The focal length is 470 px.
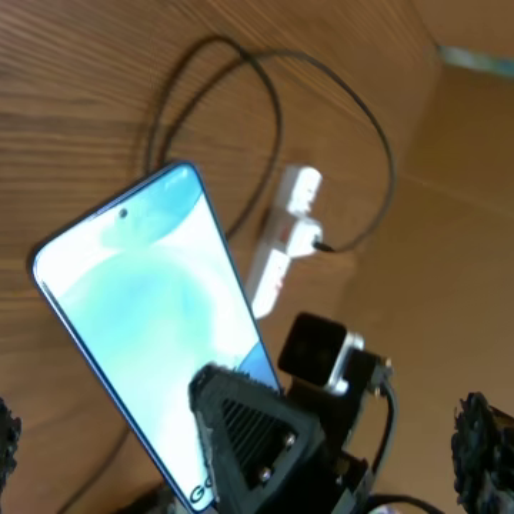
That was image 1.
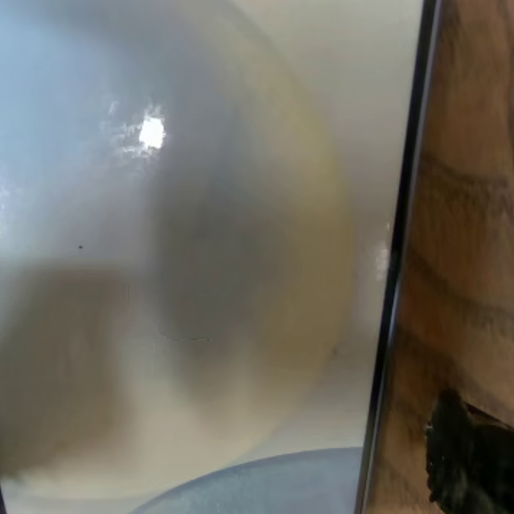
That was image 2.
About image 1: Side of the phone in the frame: left.
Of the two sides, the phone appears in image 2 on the left.
